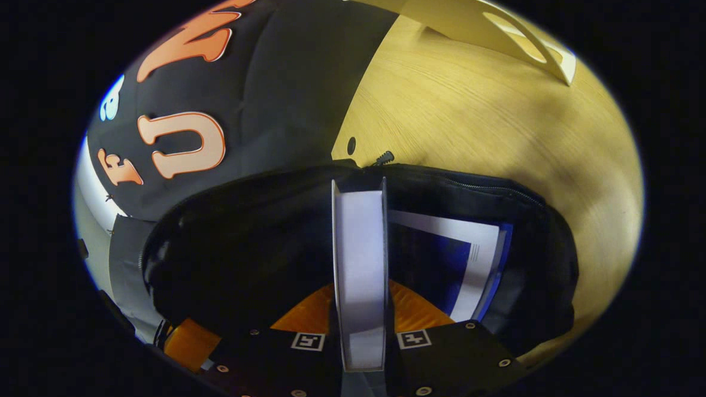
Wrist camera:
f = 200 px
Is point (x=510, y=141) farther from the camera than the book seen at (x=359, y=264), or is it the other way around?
Of point (x=510, y=141) and the book seen at (x=359, y=264), the one with the larger depth is point (x=510, y=141).
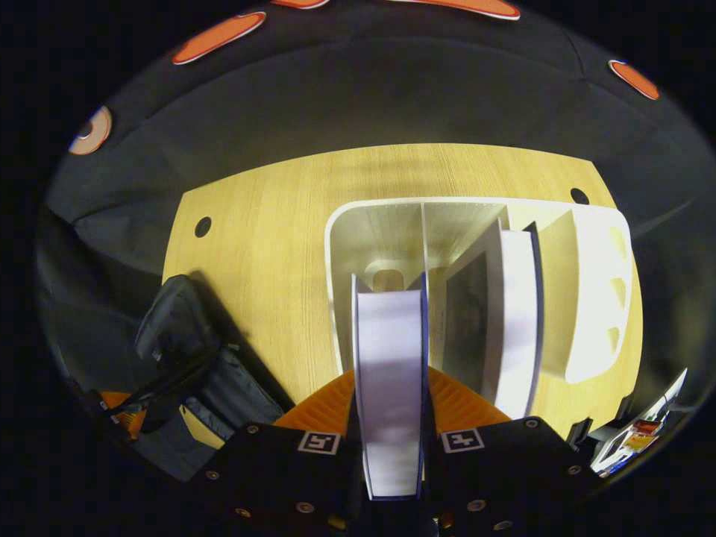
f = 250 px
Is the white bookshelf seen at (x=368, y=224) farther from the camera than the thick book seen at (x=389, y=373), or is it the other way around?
Of the white bookshelf seen at (x=368, y=224) and the thick book seen at (x=389, y=373), the one with the larger depth is the white bookshelf.
